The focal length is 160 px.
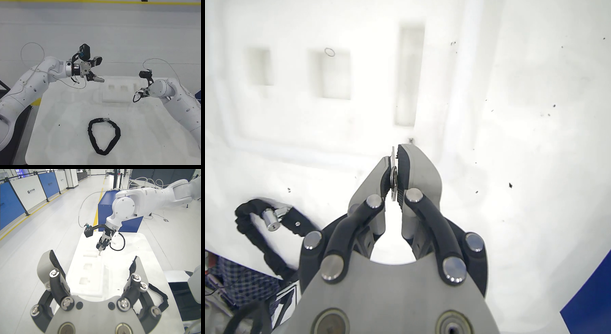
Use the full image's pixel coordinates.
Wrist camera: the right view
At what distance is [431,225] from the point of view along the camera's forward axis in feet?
0.25

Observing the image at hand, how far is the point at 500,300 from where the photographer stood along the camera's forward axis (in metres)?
0.32

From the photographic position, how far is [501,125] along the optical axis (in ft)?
0.63

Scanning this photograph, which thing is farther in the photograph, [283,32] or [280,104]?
[280,104]

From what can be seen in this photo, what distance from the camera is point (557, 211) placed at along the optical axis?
0.748 feet

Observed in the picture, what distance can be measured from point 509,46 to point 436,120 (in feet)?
0.36

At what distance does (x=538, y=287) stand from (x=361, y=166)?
38.0 centimetres

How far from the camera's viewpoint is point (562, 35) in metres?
0.15

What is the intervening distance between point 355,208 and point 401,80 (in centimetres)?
14.0

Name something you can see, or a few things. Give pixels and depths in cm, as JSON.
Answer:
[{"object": "key", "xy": [392, 177], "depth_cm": 11.7}]

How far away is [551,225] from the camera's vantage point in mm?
238

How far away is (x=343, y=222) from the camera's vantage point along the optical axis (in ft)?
0.24

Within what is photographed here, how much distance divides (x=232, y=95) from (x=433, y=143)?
0.27 metres

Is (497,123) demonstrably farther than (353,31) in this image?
Yes

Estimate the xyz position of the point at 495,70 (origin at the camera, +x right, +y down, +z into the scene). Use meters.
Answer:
(0.096, -0.106, 0.170)

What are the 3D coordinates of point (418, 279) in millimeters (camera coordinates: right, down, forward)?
(4, 40, 59)

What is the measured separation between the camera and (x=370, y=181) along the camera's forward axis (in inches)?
4.12

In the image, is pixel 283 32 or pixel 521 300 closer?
pixel 283 32
